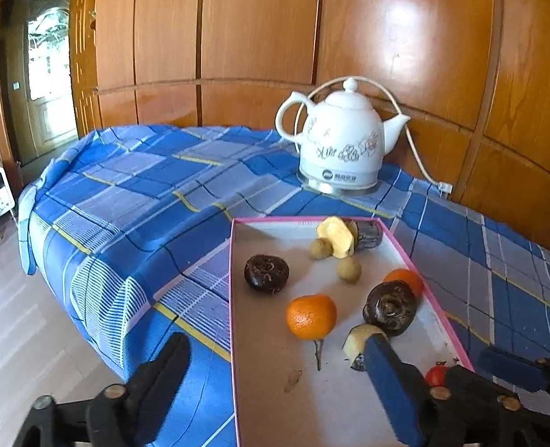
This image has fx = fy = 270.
The nearer to the camera, of point column 140, row 89 and the yellow wedge at column 337, row 235, is the yellow wedge at column 337, row 235.
The distance between the lens and the white ceramic electric kettle at column 341, row 137 is forty-one centimetres.
The actual distance between point column 89, row 209 and the pink-rimmed white tray at column 313, row 432 is close to forty-six centimetres.
From point column 191, row 324 to the yellow wedge at column 337, row 235 it is eighteen centimetres.
Along the camera's viewing axis, the pink-rimmed white tray at column 313, row 432 is fifteen centimetres out.
Point column 191, row 324 is at a depth of twenty-two centimetres.
In this image, point column 293, row 96 is behind point column 254, row 371 by roughly twenty-six centimetres.
Along the camera's viewing axis, point column 139, row 378 is seven centimetres out.
